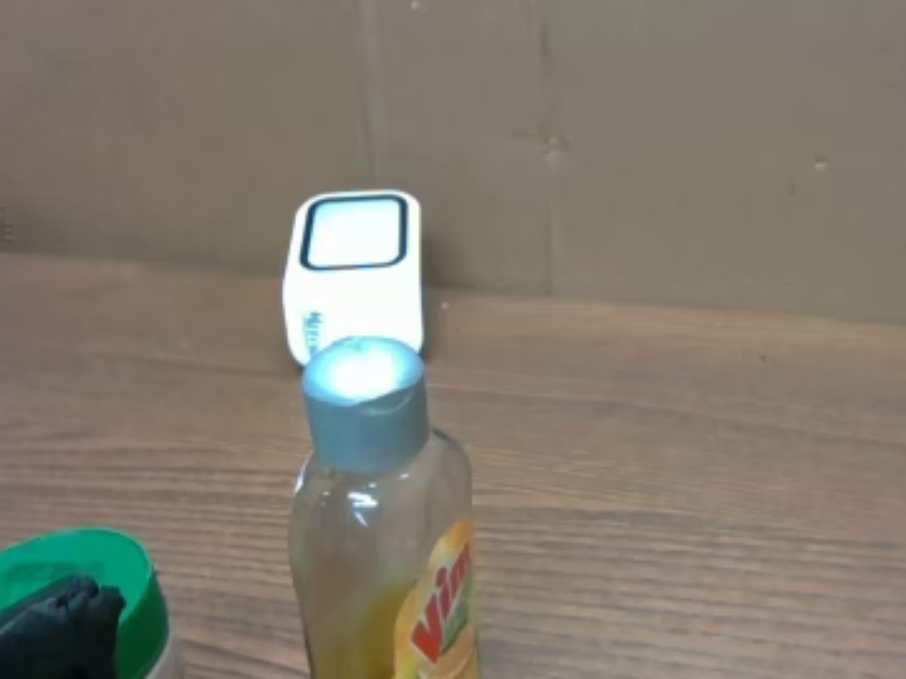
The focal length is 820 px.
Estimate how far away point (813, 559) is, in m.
0.38
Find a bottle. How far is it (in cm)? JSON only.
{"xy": [382, 513], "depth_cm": 21.1}
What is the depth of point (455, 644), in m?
0.24
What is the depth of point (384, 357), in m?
0.21
